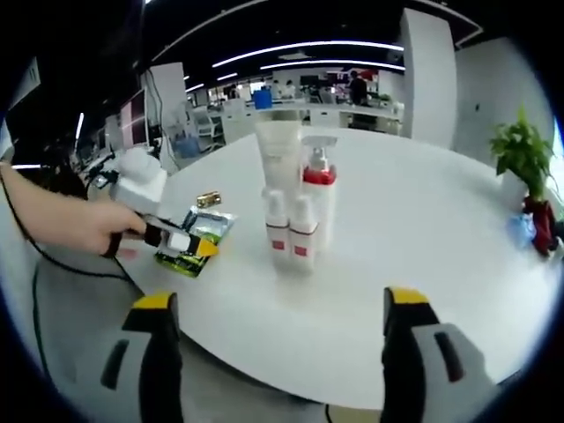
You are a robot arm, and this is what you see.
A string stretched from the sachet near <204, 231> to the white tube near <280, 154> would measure 0.219 meters.
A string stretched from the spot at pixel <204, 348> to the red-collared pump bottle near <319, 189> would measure 0.235 meters.
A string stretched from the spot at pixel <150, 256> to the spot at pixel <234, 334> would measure 0.237 meters.
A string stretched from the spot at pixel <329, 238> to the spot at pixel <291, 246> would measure 0.073 meters.
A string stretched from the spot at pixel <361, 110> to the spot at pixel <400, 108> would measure 2.537 meters.
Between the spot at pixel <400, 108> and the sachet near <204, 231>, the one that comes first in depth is the sachet near <204, 231>.
